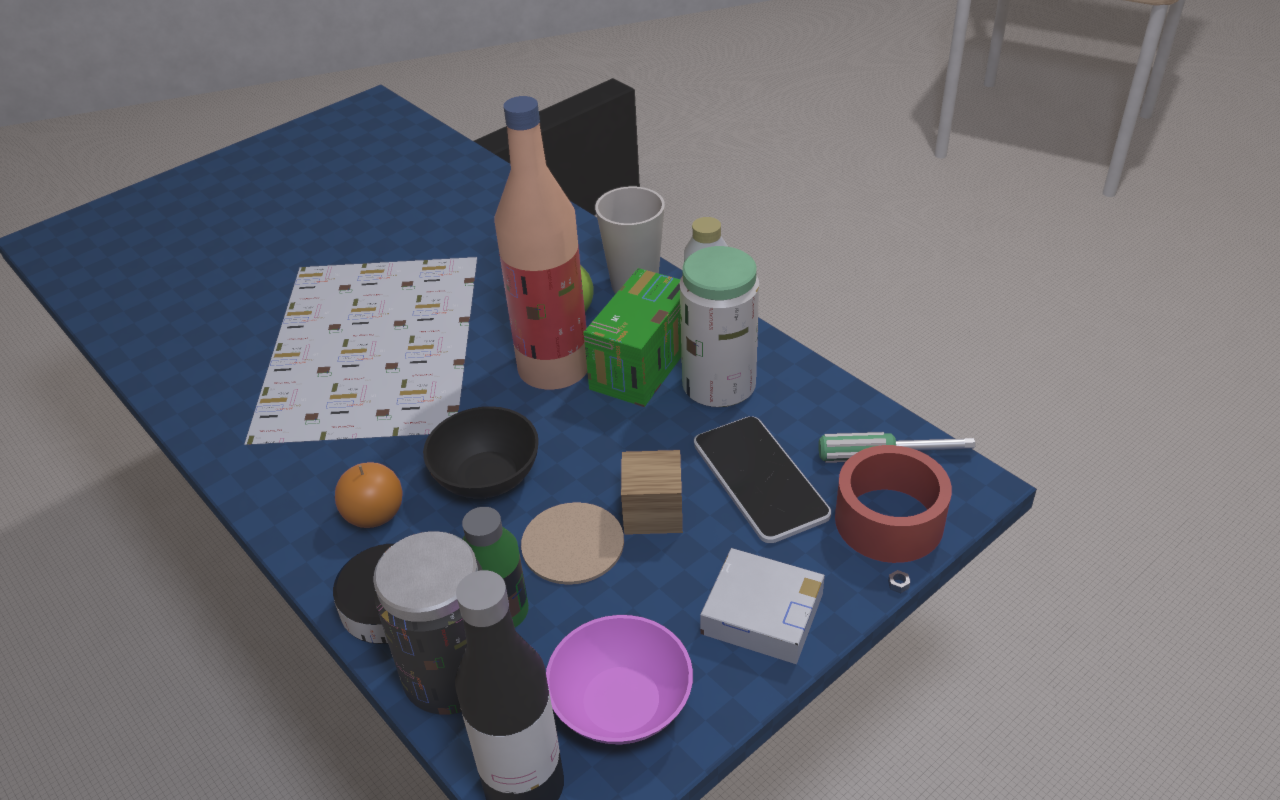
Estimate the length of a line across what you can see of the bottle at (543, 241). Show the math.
Physical span: about 7.3 cm
Edges: (499, 248), (576, 237)
Span in the image = sqrt((576 - 499)^2 + (248 - 237)^2) = 78 px
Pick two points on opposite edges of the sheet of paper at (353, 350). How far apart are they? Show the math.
Physical span: about 20.9 cm
Edges: (272, 355), (466, 344)
Span in the image = sqrt((466 - 272)^2 + (355 - 344)^2) = 194 px
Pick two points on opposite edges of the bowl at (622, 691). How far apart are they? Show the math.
Physical span: about 10.1 cm
Edges: (609, 616), (632, 742)
Span in the image = sqrt((632 - 609)^2 + (742 - 616)^2) = 128 px
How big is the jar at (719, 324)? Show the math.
Physical span: about 15.9 cm
Edges: (719, 246), (719, 406)
Span in the image = 406 - 246 = 160 px
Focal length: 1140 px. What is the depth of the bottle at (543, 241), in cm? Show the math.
Distance from the camera = focal length * physical span / span in the image = 1140 * 7.3 / 78 = 106.7 cm
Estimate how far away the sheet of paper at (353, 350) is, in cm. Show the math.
Distance from the camera = focal length * physical span / span in the image = 1140 * 20.9 / 194 = 122.8 cm
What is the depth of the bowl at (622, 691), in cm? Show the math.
Distance from the camera = focal length * physical span / span in the image = 1140 * 10.1 / 128 = 90.0 cm
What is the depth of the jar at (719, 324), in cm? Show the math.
Distance from the camera = focal length * physical span / span in the image = 1140 * 15.9 / 160 = 113.3 cm
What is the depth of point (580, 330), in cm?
114.0
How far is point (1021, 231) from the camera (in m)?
2.405
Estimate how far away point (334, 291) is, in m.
1.306
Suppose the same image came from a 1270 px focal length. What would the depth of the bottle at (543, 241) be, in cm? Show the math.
Distance from the camera = focal length * physical span / span in the image = 1270 * 7.3 / 78 = 118.9 cm
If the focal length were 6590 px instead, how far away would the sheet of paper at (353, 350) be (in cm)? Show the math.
Distance from the camera = focal length * physical span / span in the image = 6590 * 20.9 / 194 = 710.0 cm
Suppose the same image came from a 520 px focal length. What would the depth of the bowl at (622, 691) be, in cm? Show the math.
Distance from the camera = focal length * physical span / span in the image = 520 * 10.1 / 128 = 41.0 cm
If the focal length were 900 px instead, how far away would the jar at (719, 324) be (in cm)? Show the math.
Distance from the camera = focal length * physical span / span in the image = 900 * 15.9 / 160 = 89.4 cm
